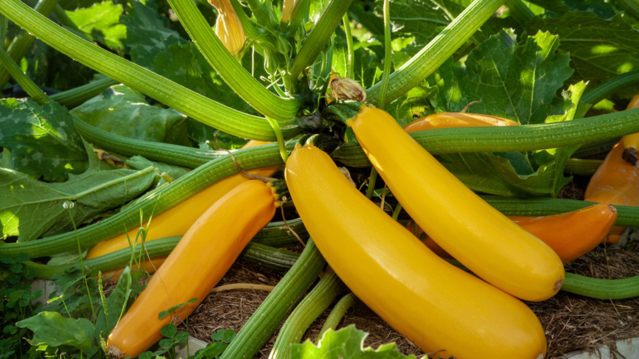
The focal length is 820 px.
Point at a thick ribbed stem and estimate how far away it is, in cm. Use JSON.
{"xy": [82, 92], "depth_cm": 99.8}
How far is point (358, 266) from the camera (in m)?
0.633
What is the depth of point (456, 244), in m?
0.642
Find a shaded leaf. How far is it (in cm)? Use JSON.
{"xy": [59, 330], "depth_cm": 65.1}
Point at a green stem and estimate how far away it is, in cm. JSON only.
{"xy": [165, 249], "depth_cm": 74.0}
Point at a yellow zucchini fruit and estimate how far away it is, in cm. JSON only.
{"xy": [455, 211], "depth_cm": 63.8}
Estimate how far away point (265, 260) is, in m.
0.752
